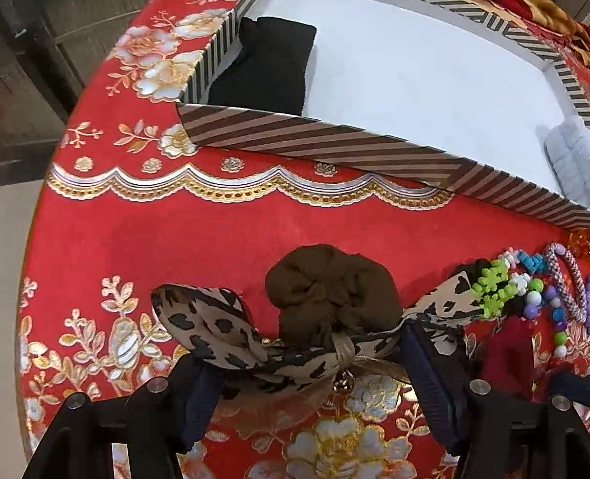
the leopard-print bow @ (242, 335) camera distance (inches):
3.6
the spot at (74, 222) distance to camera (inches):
5.7
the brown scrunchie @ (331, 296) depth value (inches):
4.2
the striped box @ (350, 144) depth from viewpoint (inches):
5.5
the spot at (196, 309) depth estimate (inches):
3.5
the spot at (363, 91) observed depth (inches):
7.2
